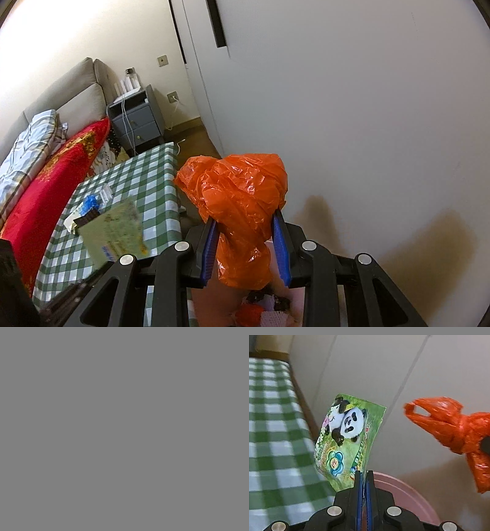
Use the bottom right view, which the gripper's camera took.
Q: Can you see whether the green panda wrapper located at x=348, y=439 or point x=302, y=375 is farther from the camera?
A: The more distant is point x=302, y=375.
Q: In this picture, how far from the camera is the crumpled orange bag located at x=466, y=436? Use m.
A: I'd say 0.17 metres.
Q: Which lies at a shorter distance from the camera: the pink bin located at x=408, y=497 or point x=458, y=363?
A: Should be point x=458, y=363.
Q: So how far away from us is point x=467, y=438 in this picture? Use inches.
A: Roughly 7 inches.
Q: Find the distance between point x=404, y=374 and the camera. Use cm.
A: Close to 38 centimetres.
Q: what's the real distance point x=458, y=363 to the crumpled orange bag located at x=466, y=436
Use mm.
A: About 178 millimetres apart.
